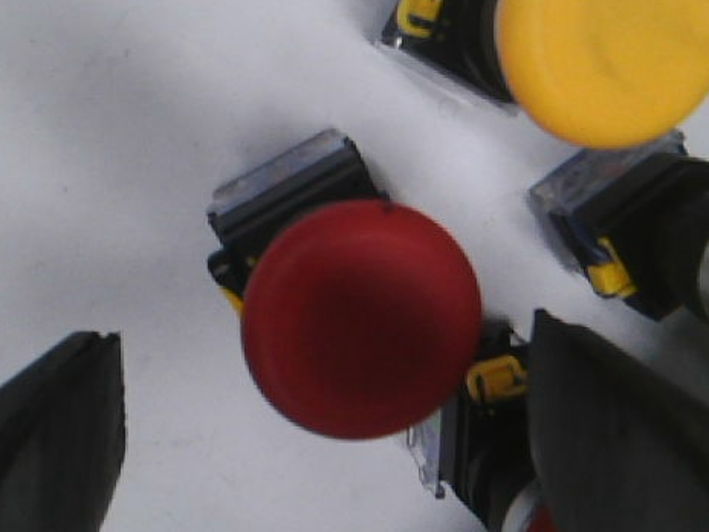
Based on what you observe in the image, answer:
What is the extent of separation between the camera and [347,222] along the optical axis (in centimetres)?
11.3

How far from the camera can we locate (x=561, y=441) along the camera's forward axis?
0.374 ft

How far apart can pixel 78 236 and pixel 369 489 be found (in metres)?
0.106

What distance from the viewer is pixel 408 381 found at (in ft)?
0.397

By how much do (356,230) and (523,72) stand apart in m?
0.035

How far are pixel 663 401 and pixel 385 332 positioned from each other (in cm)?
4.1

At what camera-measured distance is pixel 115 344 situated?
0.394ft

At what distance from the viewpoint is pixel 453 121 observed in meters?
0.190

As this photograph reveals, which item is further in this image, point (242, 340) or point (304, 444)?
point (304, 444)

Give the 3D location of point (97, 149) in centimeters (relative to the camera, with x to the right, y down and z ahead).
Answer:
(-6.0, -2.7, 17.2)

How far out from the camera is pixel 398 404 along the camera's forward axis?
0.122 metres

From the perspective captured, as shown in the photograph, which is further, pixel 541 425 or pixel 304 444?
pixel 304 444

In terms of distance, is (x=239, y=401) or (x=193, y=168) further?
(x=239, y=401)

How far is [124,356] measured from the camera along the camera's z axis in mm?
189

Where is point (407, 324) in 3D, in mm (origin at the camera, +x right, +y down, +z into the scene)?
(8, 9, 118)

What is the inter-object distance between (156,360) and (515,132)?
4.30 inches

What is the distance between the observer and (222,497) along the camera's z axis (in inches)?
8.14

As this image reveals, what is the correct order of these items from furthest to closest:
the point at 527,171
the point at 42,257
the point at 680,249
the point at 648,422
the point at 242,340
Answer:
1. the point at 527,171
2. the point at 42,257
3. the point at 680,249
4. the point at 242,340
5. the point at 648,422

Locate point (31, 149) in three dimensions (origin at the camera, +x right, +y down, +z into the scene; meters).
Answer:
(-0.074, -0.027, 0.169)

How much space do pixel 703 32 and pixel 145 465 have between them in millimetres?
162

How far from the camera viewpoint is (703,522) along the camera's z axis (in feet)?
0.254

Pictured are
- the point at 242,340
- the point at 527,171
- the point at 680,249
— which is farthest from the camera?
the point at 527,171

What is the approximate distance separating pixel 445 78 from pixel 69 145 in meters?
0.088
